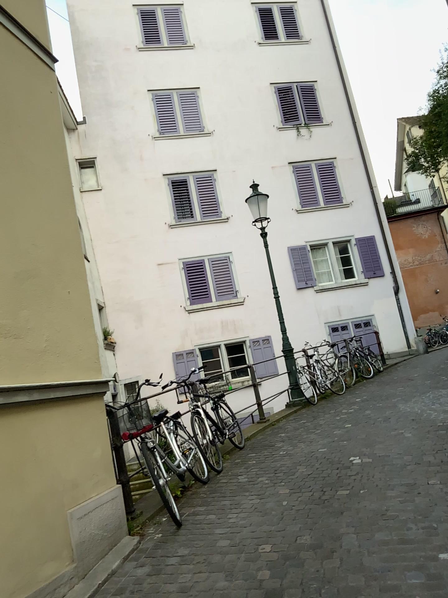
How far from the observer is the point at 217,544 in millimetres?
3432

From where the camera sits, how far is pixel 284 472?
488cm

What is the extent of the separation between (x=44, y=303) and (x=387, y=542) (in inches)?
107

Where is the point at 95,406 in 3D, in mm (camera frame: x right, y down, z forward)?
(-1010, 852, 3896)

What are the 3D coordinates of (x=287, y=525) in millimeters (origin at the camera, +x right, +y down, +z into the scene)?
(440, 1613, 3527)

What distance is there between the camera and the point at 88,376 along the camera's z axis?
3.89 meters

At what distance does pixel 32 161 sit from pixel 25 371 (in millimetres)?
1653

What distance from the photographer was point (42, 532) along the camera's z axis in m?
2.96

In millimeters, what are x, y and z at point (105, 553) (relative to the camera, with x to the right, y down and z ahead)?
(-826, 1765, 3436)

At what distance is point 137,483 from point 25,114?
333 cm

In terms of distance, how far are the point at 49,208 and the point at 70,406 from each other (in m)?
1.52

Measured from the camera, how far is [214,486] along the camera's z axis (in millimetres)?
4809

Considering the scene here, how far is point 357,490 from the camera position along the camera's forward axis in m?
3.98

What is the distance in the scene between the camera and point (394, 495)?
375cm

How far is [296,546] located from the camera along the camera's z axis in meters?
3.19

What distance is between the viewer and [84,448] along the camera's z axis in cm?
358
